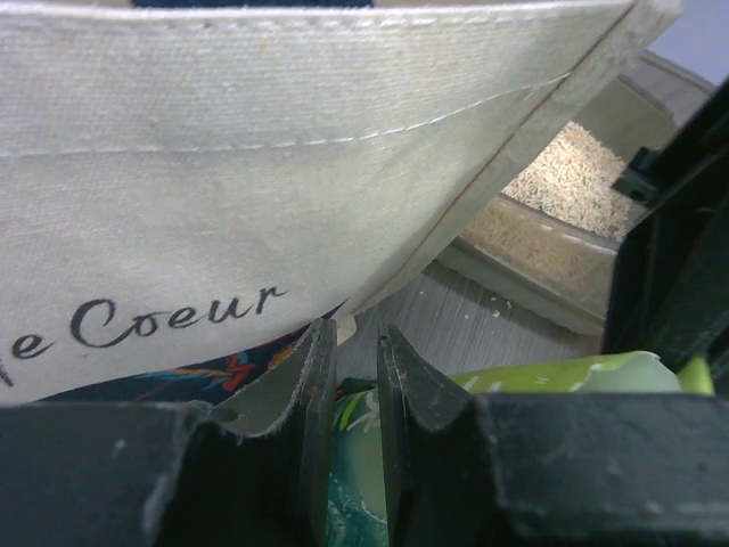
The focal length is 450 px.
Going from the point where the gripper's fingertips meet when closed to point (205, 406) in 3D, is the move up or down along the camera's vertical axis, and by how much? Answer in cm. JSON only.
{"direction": "down", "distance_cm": 3.2}

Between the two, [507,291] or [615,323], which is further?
[507,291]

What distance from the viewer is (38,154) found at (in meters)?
0.072

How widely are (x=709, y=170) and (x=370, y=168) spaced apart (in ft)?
0.313

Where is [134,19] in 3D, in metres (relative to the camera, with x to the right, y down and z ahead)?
(-0.032, -0.035, 0.061)

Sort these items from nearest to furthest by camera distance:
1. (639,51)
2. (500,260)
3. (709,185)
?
(639,51) → (709,185) → (500,260)

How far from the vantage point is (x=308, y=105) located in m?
0.079

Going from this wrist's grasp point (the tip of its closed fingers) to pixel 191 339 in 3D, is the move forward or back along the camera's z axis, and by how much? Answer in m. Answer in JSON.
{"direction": "back", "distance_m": 0.021}

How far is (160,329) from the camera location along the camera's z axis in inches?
4.77

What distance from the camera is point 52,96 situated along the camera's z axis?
66mm

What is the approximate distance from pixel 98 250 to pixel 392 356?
2.71 inches

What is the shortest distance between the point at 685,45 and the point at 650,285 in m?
0.546

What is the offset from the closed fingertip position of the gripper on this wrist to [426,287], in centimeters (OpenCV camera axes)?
(5.1, -0.9, 20.4)

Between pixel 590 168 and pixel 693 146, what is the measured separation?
13.31 inches

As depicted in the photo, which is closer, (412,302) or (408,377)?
(408,377)

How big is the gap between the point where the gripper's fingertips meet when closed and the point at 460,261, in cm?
20.1

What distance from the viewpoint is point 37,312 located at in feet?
0.330

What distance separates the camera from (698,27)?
19.43 inches

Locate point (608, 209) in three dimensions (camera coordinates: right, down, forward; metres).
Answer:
(0.241, -0.066, 0.441)

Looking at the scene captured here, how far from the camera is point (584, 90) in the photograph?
0.360ft

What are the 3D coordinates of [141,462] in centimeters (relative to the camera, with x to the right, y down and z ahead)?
(-1.6, 1.3, 3.1)

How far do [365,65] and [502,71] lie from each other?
3.3 centimetres

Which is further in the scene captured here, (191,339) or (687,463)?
(191,339)

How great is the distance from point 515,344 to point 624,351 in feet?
0.748

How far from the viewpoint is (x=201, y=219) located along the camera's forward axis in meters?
0.094

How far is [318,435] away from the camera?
89 millimetres

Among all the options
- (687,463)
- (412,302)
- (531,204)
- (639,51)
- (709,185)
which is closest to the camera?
(687,463)
